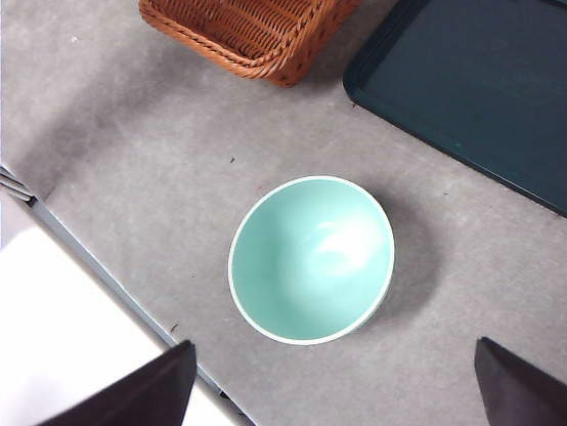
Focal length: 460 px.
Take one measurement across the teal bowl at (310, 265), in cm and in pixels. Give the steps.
Physical span ≈ 11.9 cm
Opposite edges: (311, 177), (311, 343)
Span in the image = 343 - 177 = 166 px
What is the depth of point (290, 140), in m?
0.412
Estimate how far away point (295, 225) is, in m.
0.365
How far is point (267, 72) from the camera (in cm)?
36.6
